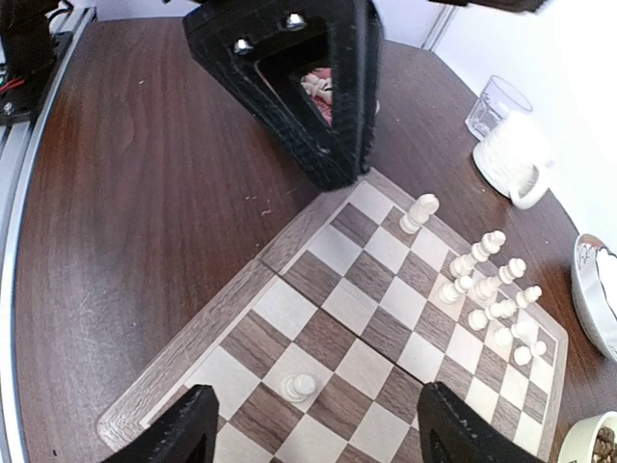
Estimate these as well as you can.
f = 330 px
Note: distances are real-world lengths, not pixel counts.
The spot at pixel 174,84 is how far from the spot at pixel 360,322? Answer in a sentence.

As the crow flies, the spot at pixel 360,322 to the spot at pixel 174,84 is 30.9 cm.

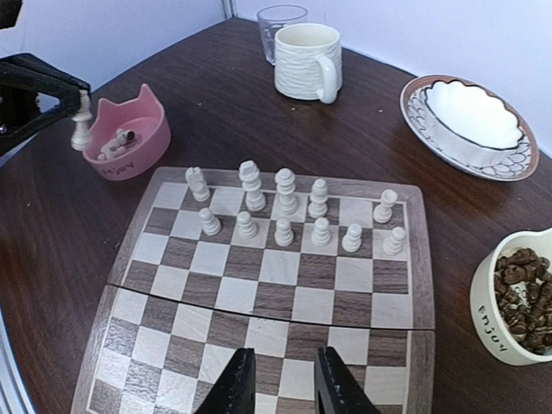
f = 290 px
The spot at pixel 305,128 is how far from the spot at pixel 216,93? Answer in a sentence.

As the crow flies, the spot at pixel 216,93 to the spot at pixel 305,128 is 16.6 cm.

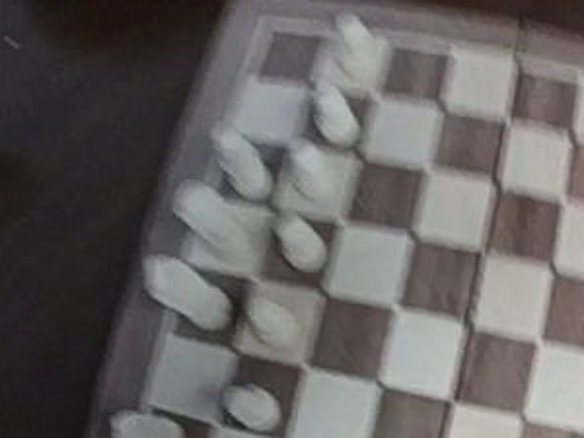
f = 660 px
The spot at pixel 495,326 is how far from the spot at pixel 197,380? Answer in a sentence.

As the crow flies, the spot at pixel 197,380 to the spot at pixel 495,326 is 12.2 cm.

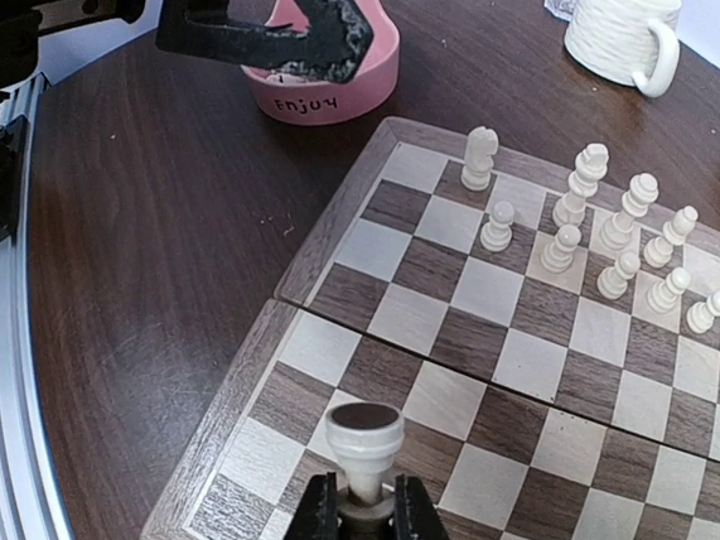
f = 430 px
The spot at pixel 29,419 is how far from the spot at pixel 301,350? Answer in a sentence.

As the crow flies, the spot at pixel 301,350 to the spot at pixel 29,419 is 19.7 cm.

